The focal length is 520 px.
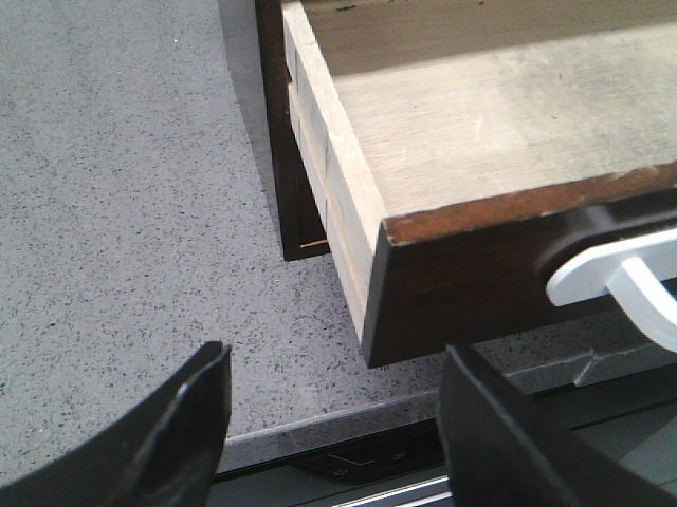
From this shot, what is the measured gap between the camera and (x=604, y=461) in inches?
2.88

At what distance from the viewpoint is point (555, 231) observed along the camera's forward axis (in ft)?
0.478

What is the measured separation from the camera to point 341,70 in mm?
298

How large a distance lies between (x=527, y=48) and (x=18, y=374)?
1.165 feet

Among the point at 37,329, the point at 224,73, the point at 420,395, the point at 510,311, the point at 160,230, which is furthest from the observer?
the point at 224,73

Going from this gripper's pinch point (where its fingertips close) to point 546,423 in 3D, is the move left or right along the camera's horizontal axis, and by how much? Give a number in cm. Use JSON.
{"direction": "right", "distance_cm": 3.3}

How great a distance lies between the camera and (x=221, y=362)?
0.331 feet

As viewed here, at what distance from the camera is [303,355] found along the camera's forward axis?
1.035 ft

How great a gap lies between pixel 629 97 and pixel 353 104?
0.490 ft

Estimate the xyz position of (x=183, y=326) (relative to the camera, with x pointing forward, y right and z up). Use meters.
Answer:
(0.327, -0.097, -0.059)

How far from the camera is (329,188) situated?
0.679ft

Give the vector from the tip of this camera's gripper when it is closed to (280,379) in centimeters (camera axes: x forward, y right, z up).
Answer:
(18.9, -3.4, -5.3)

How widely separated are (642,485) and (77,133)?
0.473m

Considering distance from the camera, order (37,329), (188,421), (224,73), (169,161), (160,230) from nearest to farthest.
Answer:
(188,421), (37,329), (160,230), (169,161), (224,73)

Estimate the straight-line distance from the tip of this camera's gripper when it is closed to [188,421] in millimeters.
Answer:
40

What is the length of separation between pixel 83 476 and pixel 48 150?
432 millimetres

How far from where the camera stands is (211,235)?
1.230 feet

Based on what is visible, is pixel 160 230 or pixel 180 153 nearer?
pixel 160 230

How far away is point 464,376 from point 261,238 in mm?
287

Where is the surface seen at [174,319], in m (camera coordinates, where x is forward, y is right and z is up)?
(0.330, -0.104, -0.055)

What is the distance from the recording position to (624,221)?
0.151 meters

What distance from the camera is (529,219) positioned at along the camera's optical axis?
0.453 feet

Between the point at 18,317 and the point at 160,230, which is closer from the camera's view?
the point at 18,317

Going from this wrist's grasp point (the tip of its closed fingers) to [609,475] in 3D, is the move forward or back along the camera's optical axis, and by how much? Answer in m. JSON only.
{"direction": "back", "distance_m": 0.047}

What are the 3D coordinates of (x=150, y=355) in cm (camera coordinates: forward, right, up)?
(31.4, -11.3, -7.4)

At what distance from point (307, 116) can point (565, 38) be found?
0.628ft

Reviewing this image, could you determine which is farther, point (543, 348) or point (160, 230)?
point (160, 230)
